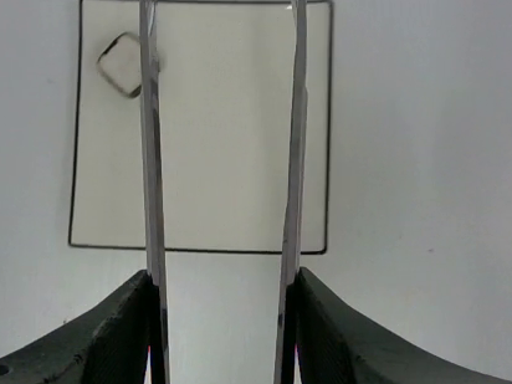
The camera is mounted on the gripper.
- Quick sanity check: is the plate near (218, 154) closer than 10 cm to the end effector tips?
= Nope.
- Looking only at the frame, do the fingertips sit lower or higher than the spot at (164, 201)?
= Lower.
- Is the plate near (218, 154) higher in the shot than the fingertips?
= Yep.
